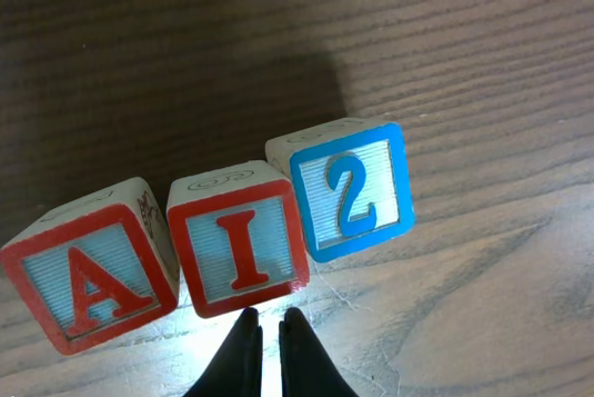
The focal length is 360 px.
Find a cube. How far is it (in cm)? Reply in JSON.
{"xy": [340, 157], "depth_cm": 8.6}
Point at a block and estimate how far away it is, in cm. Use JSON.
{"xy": [232, 207], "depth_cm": 8.3}
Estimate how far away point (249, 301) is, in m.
0.09
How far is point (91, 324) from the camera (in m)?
0.08
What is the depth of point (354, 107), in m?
0.12
